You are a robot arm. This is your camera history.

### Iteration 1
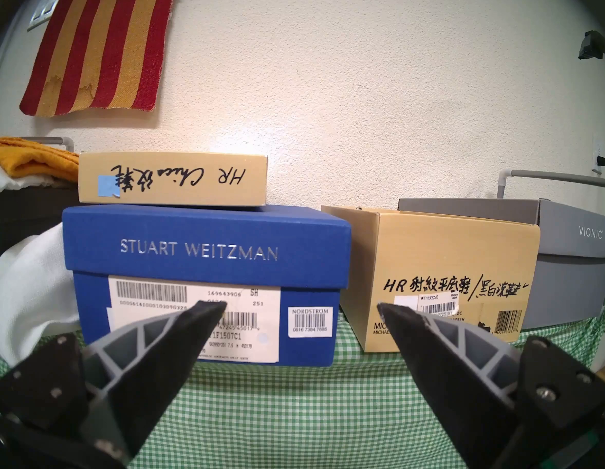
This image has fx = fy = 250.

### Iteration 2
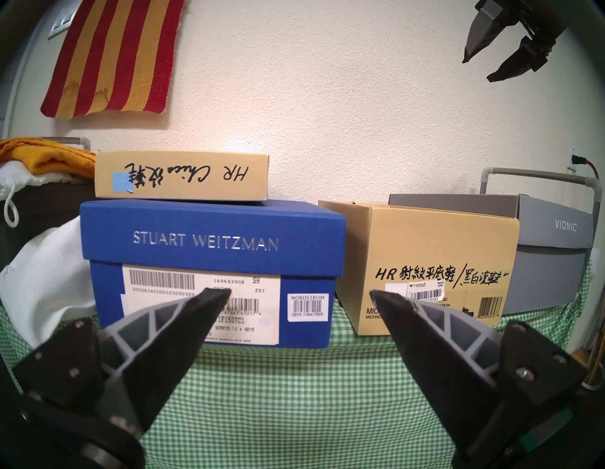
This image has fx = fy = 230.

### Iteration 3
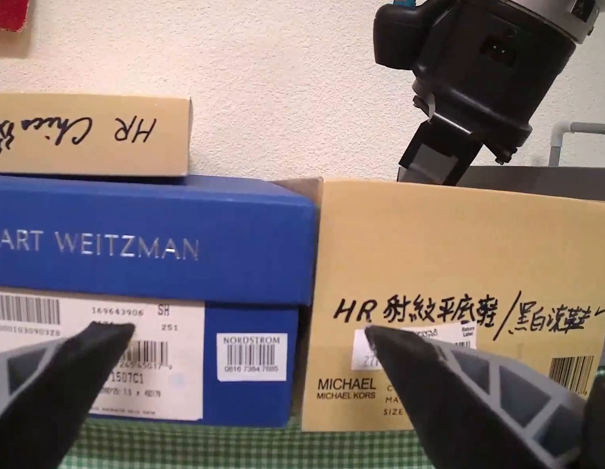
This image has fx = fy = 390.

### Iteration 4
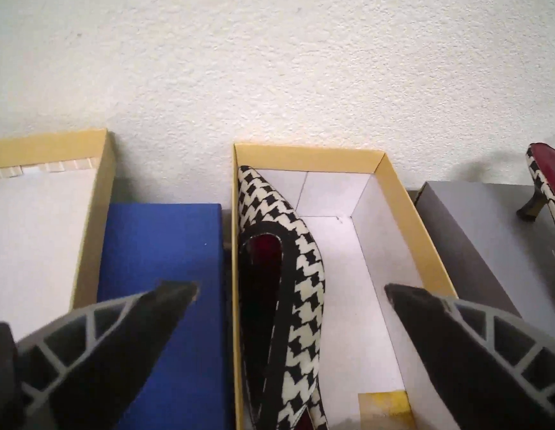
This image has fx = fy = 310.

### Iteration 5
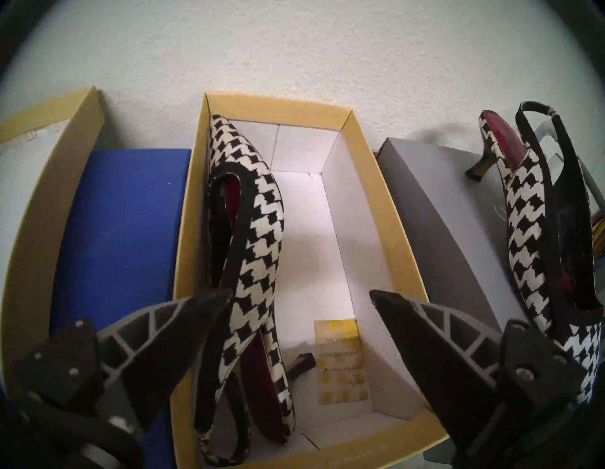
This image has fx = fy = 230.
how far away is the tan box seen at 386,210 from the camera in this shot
The depth of the tan box seen at 386,210 is 17.5 cm.

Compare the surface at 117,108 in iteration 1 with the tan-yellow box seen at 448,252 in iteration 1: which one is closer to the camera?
Weighing the surface at 117,108 in iteration 1 against the tan-yellow box seen at 448,252 in iteration 1 for camera distance, the nearer is the tan-yellow box seen at 448,252 in iteration 1.

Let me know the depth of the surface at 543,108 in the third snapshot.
Relative to the camera, the surface at 543,108 in the third snapshot sits at a depth of 53.9 cm.

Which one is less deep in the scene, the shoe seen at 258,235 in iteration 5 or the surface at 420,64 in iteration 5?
The nearer to the camera, of the shoe seen at 258,235 in iteration 5 and the surface at 420,64 in iteration 5, is the shoe seen at 258,235 in iteration 5.

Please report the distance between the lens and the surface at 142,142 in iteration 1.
In camera coordinates, the surface at 142,142 in iteration 1 has a depth of 44.1 cm.

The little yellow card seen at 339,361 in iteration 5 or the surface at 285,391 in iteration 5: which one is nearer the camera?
In the depth comparison of the little yellow card seen at 339,361 in iteration 5 and the surface at 285,391 in iteration 5, the closer one is the surface at 285,391 in iteration 5.

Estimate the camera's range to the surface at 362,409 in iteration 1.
The estimated depth of the surface at 362,409 in iteration 1 from the camera is 19.8 cm.

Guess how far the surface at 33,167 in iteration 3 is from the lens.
The distance between the lens and the surface at 33,167 in iteration 3 is 16.1 cm.

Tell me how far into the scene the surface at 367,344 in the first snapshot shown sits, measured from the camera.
From the lens, the surface at 367,344 in the first snapshot shown is about 18.6 cm away.

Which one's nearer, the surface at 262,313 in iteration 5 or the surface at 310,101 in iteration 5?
In the depth comparison of the surface at 262,313 in iteration 5 and the surface at 310,101 in iteration 5, the closer one is the surface at 262,313 in iteration 5.

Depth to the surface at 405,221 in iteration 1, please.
The z-distance from the camera to the surface at 405,221 in iteration 1 is 17.7 cm.

